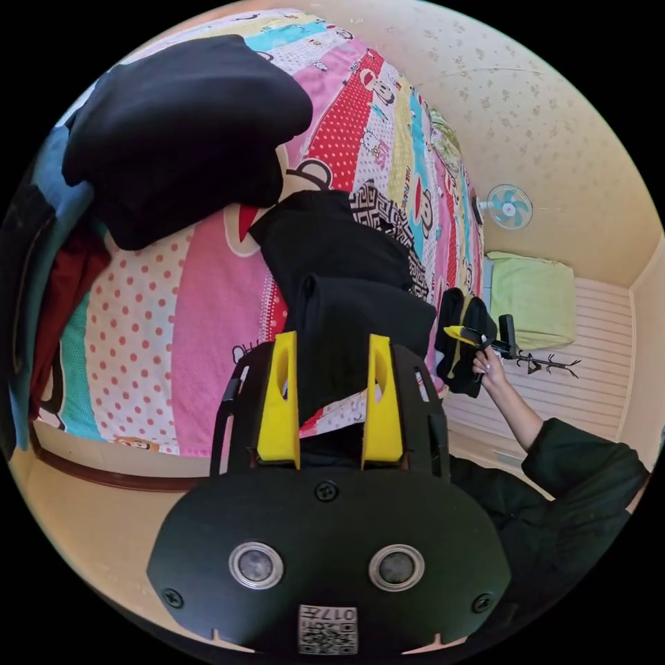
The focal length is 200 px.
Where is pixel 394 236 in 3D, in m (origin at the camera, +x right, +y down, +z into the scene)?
(0.121, -0.213, 0.366)

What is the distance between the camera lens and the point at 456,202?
28.34 inches

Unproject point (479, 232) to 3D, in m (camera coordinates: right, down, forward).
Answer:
(1.019, -0.757, 1.046)

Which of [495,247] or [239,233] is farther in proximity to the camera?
[495,247]

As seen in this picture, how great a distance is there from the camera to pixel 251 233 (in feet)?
0.659

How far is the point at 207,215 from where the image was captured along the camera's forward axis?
161 millimetres

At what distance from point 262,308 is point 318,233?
12.6 centimetres

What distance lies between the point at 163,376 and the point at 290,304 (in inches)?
6.66

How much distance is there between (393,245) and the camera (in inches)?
13.62

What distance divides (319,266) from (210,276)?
0.139m

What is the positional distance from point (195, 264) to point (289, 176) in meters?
0.182

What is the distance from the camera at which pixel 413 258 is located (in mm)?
424

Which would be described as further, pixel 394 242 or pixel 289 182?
pixel 394 242

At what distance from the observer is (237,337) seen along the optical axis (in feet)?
0.684

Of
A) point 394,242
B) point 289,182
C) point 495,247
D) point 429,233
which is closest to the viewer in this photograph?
point 289,182

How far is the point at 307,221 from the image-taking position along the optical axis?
22.9 cm

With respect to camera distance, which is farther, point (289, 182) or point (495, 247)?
point (495, 247)

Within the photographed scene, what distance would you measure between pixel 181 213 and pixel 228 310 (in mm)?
121

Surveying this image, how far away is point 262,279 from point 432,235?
57.2 centimetres

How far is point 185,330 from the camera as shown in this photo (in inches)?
6.65

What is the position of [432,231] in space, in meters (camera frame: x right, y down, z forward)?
(0.314, -0.351, 0.537)

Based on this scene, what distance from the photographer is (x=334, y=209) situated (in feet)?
0.824

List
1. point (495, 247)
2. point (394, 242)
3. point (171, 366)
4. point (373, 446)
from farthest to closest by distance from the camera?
1. point (495, 247)
2. point (394, 242)
3. point (171, 366)
4. point (373, 446)
